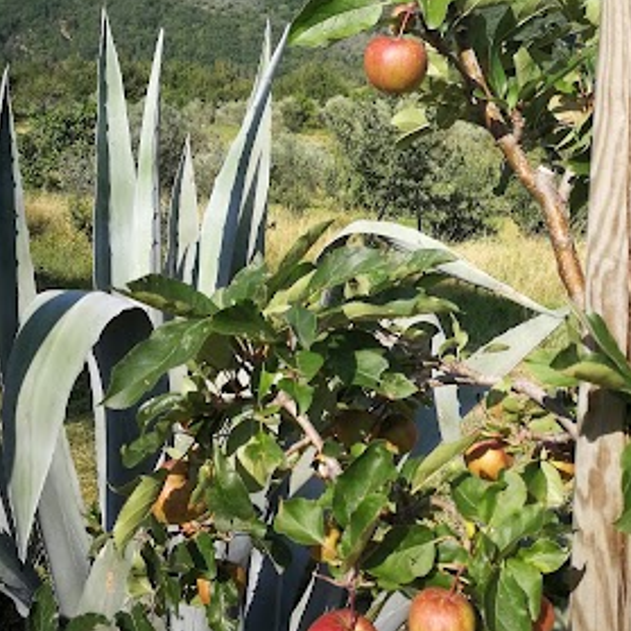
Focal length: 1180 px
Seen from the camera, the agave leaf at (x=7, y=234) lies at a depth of 73.2 in.
